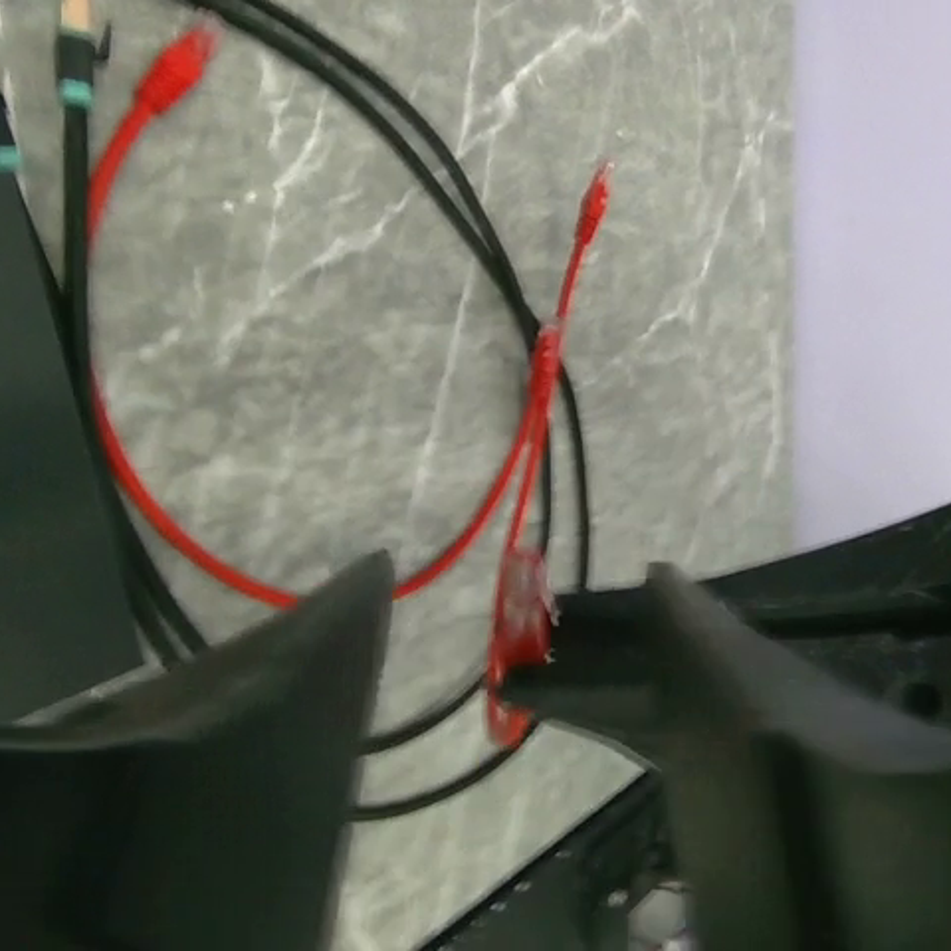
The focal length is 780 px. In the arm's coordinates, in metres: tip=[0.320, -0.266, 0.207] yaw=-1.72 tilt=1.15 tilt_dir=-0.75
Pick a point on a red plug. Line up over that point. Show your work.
Red plug: pixel (179, 68)
Going straight down, the gripper lands at: (109, 518)
Error right in the image ≈ 0.018 m
Error up in the image ≈ 0.156 m
Image right, in the arm's axes = (cos(yaw), sin(yaw)) = (cos(-1.72), sin(-1.72)) = (-0.149, -0.989)
Image up, in the arm's axes = (-sin(yaw), cos(yaw)) = (0.989, -0.149)
Move = error right * image right + error up * image up = 0.018 * (-0.149, -0.989) + 0.156 * (0.989, -0.149) = (0.152, -0.041) m
Target = tip + move = (0.320, -0.266) + (0.152, -0.041) = (0.472, -0.307) m
Length of the move = sqrt(0.152^2 + (-0.041)^2) = 0.157 m
Lined up before the move (within 0.02 m)? 0.157 >= 0.02, so no
